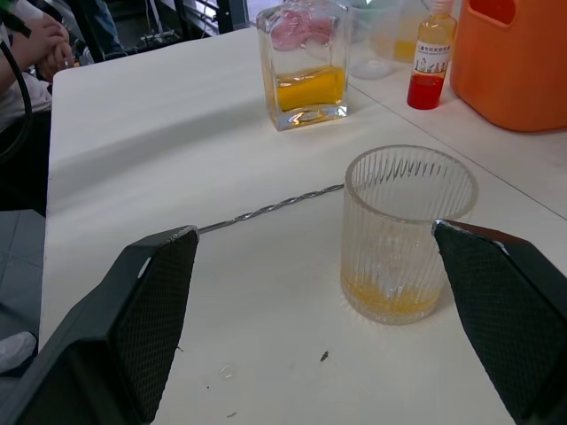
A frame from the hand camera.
Comparing how far the surface at (411, 185) and the surface at (115, 226) are from the camera, the farther is the surface at (115, 226).
distance from the surface at (24, 343) to the surface at (434, 158) is roughly 1.24 meters
From the lens, the surface at (434, 158) is about 0.21 meters away.
In this photo, of the surface at (24, 343) and the surface at (469, 287), the one closer to the camera is the surface at (469, 287).
